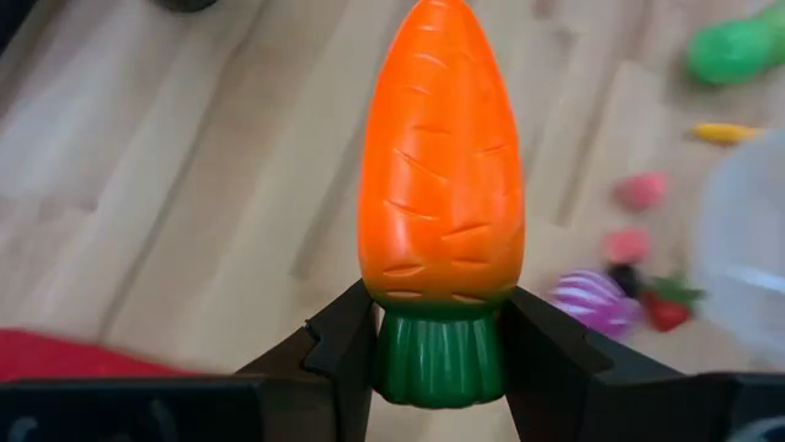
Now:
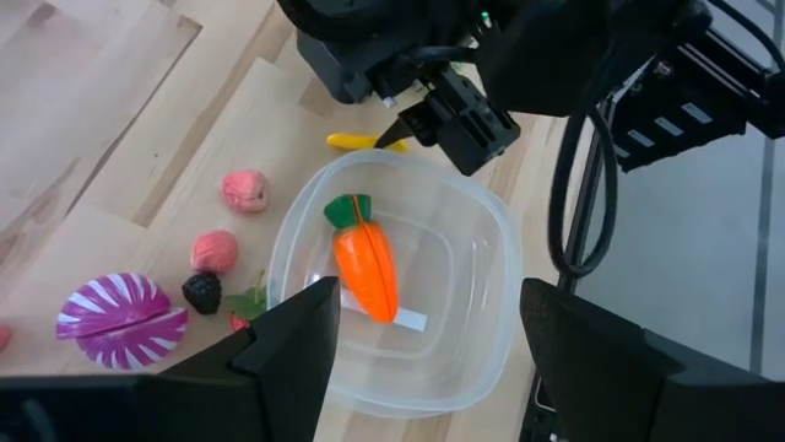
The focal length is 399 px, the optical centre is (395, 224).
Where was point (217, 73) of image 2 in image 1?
[593, 80]
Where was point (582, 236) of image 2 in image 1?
out of view
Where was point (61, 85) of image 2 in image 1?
hidden
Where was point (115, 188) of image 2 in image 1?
[538, 195]
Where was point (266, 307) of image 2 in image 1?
[684, 296]
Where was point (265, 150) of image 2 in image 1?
[641, 150]
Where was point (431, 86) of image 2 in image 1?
out of view
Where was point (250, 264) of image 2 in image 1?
[644, 256]
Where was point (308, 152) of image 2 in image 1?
[675, 149]
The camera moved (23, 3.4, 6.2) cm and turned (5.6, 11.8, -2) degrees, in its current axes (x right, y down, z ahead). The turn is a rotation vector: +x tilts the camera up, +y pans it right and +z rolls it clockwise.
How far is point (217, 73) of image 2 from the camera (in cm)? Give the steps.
In image 1: (593, 80)
Lens distortion: small
Corrected for the turn = (593, 80) rotated by (-5.6, -11.8, 2) degrees = (499, 137)
Shift in x = 499 − 217 = 282 px
Pixels from centre = 499 − 395 = 104 px
Depth = (focal length × move right − pixels from centre × move ahead) ÷ shift = (399 × 23 − 104 × 6.2) ÷ 282 = (9177 − 644.8) ÷ 282 = 8532.2 ÷ 282 = 30.3 cm
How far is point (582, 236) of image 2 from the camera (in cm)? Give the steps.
In image 1: out of view, so can't triangulate
Depth ≈ 38.6 cm
